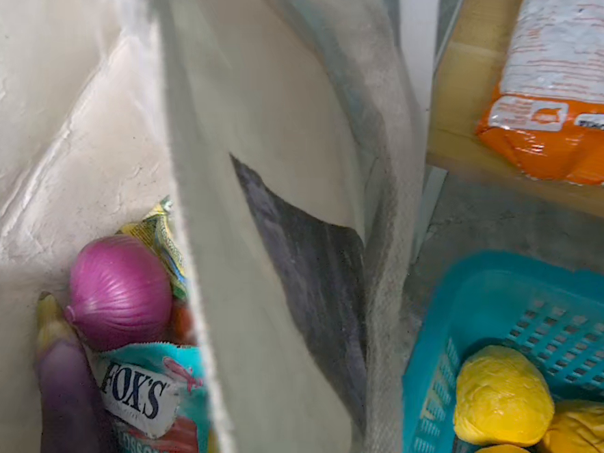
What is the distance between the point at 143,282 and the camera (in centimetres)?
28.3

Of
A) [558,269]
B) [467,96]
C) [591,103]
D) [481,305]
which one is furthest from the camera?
[481,305]

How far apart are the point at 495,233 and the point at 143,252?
259 millimetres

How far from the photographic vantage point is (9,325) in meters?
0.274

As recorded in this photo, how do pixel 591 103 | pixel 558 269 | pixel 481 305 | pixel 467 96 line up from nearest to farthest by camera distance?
pixel 591 103, pixel 467 96, pixel 558 269, pixel 481 305

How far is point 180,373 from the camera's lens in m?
0.252

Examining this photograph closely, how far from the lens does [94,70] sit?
0.843ft

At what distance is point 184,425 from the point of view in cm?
24.5

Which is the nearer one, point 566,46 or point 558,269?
point 566,46

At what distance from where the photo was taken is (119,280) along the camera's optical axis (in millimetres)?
276

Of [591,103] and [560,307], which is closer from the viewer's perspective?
[591,103]

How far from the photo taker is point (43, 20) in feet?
0.716

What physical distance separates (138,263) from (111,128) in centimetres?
8.0

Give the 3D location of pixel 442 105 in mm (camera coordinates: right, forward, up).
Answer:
(66, 223, 54)

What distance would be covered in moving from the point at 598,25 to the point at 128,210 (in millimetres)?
275

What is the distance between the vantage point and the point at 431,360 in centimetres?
24.1

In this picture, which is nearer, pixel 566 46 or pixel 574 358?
pixel 566 46

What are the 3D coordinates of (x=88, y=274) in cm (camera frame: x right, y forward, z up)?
(-13.1, 27.7, -2.7)

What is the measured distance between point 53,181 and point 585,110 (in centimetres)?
27.8

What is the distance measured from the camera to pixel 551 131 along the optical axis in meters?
0.197

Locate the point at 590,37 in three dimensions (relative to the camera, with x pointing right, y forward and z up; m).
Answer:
(0.118, 0.197, 0.073)

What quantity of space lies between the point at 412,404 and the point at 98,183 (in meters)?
0.223
